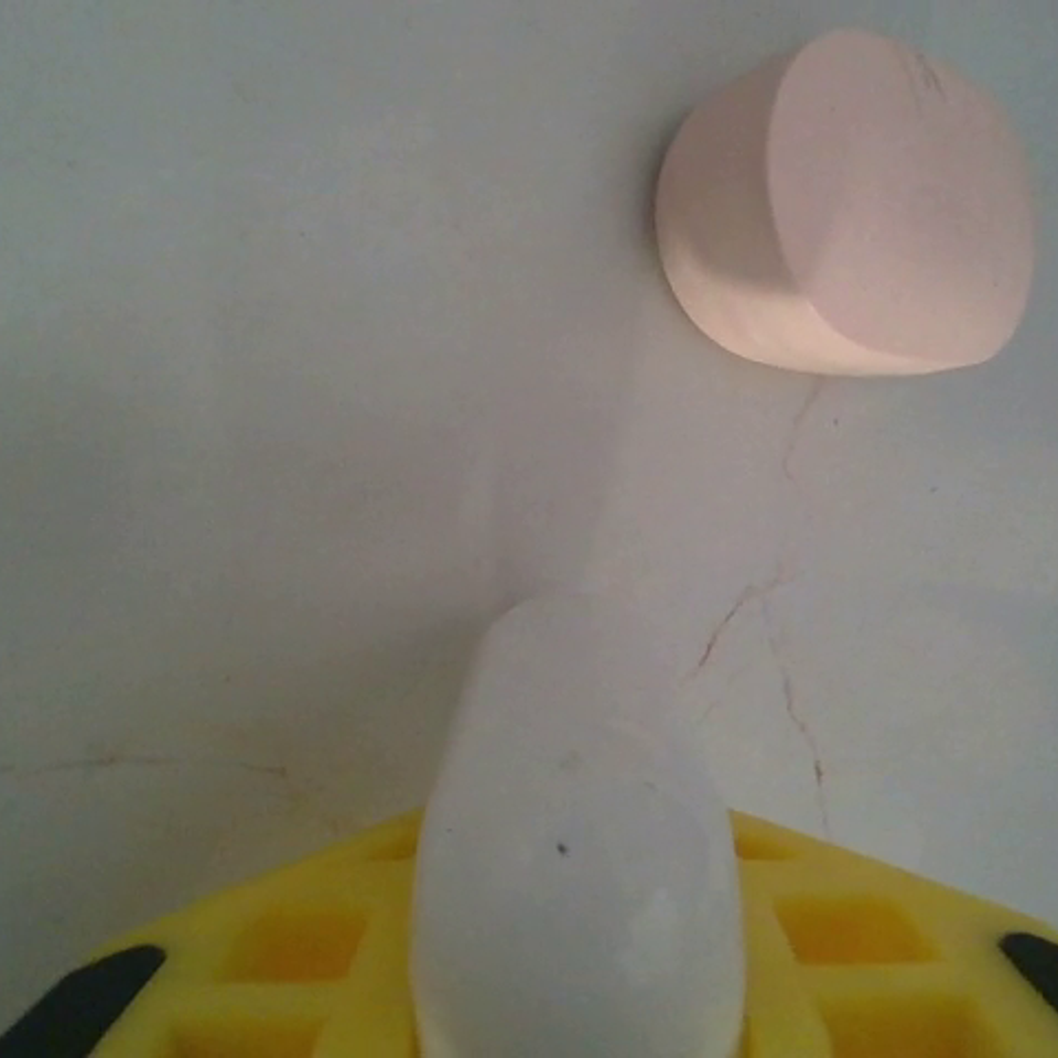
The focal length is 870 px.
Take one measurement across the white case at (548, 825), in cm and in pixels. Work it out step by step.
Physical size ~ 2.2 cm
Opposite edges: (424, 825), (728, 825)
Size in pixels = 728 - 424 = 304 px
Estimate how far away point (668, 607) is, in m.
0.122
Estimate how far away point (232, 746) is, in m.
0.088
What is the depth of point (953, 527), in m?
0.162
